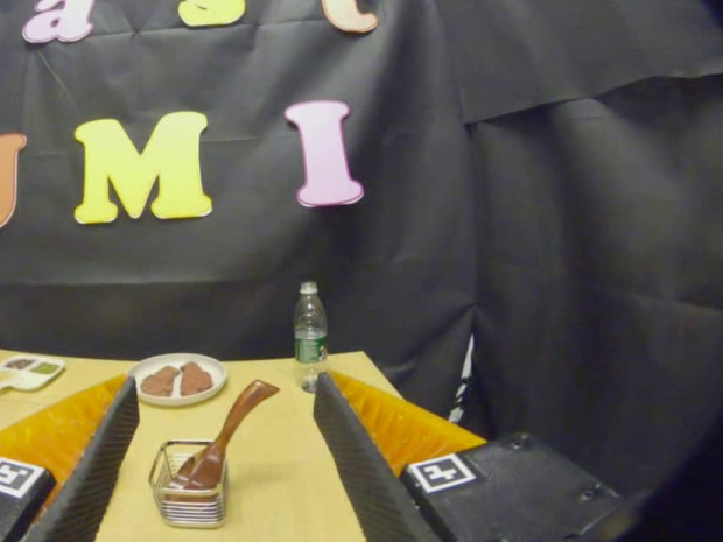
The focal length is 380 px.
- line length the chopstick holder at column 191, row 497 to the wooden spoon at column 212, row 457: 5.8 cm
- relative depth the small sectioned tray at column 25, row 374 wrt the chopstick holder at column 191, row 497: 23.3 cm
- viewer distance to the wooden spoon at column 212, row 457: 32.6 cm
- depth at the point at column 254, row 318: 87.6 cm
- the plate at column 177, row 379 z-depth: 64.2 cm
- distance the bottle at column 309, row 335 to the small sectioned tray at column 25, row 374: 59.9 cm
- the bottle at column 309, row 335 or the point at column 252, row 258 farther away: the point at column 252, row 258
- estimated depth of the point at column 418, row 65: 92.1 cm
